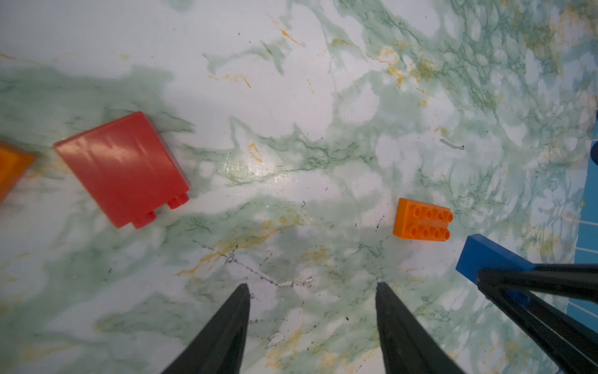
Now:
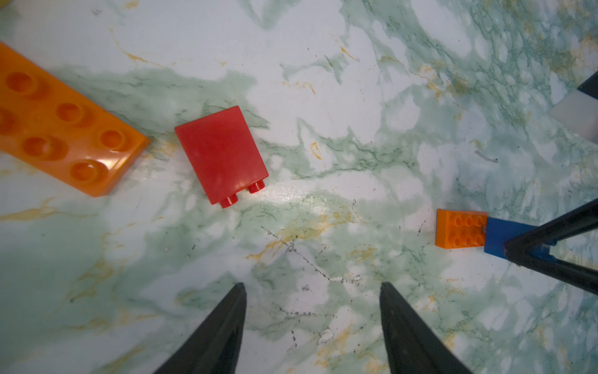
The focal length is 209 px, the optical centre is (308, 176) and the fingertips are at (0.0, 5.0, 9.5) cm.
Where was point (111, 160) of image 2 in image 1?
out of view
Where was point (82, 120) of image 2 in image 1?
out of view
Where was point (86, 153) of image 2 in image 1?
out of view
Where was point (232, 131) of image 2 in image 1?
[134, 142]
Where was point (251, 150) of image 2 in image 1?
[161, 163]
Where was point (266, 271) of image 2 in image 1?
[202, 286]
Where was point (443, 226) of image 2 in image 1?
[402, 216]
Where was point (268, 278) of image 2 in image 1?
[205, 292]
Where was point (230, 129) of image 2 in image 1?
[131, 140]
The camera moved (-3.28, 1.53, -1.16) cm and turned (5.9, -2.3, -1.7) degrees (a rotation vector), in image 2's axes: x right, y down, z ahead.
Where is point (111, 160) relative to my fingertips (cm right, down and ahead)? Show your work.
In image 1: out of view, so can't triangulate
Depth by eye: about 9.1 cm
Right of the camera = (x - centre x) * depth / focal length = (111 - 308) * 9.1 / 209 = -8.6 cm
Down from the camera = (y - centre y) * depth / focal length = (160 - 176) * 9.1 / 209 = -0.7 cm
Offset = (right, down, depth) - fingertips = (-8.6, -0.7, 9.1) - (0.0, 5.0, 9.5) = (-8.6, -5.7, -0.4) cm
Between the fingers? no
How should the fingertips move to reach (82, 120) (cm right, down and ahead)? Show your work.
In image 1: out of view, so can't triangulate
Depth by eye: about 8.6 cm
Right of the camera: about -9.3 cm
Down from the camera: about -2.1 cm
Offset = (right, down, depth) - fingertips = (-9.3, -2.1, 8.6) - (0.0, 5.0, 9.5) = (-9.3, -7.1, -0.9) cm
Between the fingers? no
